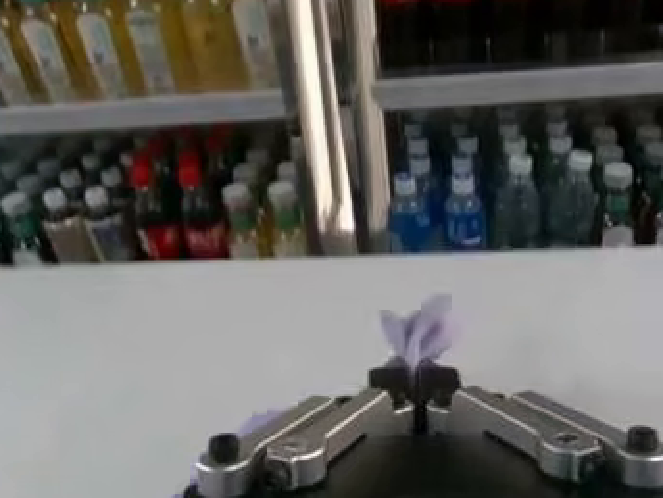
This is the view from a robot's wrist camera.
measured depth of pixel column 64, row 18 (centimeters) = 87.4
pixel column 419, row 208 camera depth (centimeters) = 91.7
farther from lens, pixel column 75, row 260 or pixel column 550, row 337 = pixel column 75, row 260
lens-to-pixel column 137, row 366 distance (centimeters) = 30.4
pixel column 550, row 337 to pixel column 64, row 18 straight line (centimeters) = 82.3
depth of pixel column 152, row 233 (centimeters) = 97.6
